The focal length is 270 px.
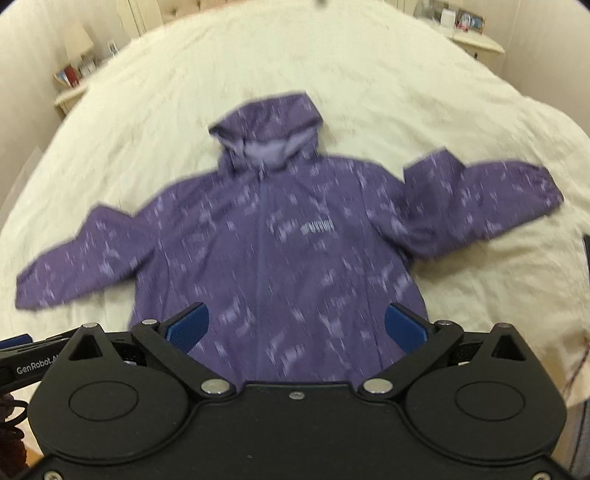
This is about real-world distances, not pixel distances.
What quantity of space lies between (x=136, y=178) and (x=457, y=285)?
1.986 feet

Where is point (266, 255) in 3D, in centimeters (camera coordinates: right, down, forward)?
(-4.8, 0.8, 37.9)

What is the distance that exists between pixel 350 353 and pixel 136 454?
297mm

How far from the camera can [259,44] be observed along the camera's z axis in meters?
0.763

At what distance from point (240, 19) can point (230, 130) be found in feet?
2.985

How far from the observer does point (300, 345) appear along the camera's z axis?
313 mm

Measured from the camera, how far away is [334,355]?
30.5 centimetres

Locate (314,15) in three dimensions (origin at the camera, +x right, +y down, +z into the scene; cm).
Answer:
(5.9, -100.0, 86.0)

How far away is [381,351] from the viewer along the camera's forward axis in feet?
0.983

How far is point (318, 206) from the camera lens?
41.1cm

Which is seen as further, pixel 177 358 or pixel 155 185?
pixel 155 185

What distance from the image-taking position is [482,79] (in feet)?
1.910

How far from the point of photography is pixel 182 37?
85.1cm

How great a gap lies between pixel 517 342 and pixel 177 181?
1.640ft

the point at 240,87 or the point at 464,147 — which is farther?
the point at 240,87

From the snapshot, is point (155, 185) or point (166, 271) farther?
point (155, 185)

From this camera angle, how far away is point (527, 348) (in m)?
0.063

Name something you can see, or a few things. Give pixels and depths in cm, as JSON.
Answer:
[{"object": "purple jacket", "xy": [280, 236], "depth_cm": 39.3}, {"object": "bed", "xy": [369, 74], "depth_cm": 61.9}]
